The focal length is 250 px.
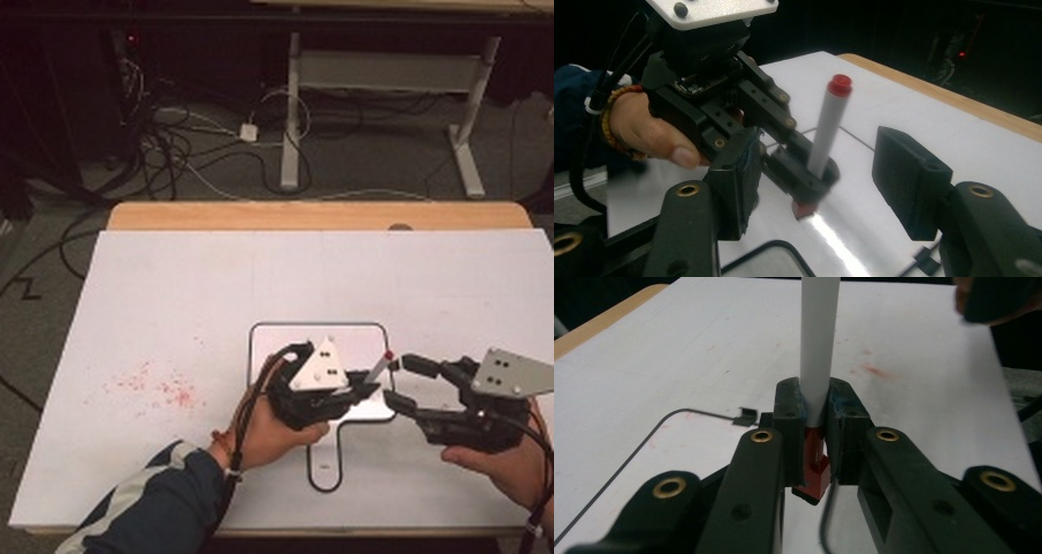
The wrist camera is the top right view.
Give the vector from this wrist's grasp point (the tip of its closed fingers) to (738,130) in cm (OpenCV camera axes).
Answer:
(-4.4, -1.2, 3.7)

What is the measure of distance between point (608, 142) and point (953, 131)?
0.42 metres

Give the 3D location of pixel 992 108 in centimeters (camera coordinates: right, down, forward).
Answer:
(35.7, -5.3, 45.3)

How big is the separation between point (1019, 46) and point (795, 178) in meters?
1.86

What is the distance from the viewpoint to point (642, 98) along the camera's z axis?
7.58 inches

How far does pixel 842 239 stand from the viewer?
221 mm

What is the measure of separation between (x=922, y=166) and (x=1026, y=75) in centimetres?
184.0

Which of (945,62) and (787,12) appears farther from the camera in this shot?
(945,62)

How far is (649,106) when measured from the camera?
162 millimetres

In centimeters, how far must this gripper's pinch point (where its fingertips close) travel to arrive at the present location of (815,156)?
2.4

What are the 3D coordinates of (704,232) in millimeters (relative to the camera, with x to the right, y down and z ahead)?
(-20, 20, 53)

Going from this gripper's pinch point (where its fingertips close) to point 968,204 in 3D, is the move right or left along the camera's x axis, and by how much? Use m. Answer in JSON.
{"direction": "right", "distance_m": 0.033}

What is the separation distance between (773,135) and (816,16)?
1370mm

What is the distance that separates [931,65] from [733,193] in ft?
6.81

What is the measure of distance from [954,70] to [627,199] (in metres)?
2.10

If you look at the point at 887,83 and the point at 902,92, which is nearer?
the point at 902,92

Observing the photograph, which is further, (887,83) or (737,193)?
(887,83)

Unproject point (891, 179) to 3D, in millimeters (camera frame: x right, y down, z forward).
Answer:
(35, 15, 92)

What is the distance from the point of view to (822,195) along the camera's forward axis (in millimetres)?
142

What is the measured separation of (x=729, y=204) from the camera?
7.2 centimetres

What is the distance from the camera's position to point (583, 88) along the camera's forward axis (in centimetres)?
22.1

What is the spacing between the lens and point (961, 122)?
0.38 m

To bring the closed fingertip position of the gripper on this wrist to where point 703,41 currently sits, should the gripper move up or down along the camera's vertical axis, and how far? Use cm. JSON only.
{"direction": "up", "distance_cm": 6.0}

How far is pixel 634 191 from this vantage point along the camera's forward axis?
268 mm

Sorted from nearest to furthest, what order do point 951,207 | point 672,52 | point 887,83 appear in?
point 951,207 < point 672,52 < point 887,83

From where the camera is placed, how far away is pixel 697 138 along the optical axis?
0.495ft

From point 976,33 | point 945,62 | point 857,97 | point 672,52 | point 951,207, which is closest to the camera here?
point 951,207
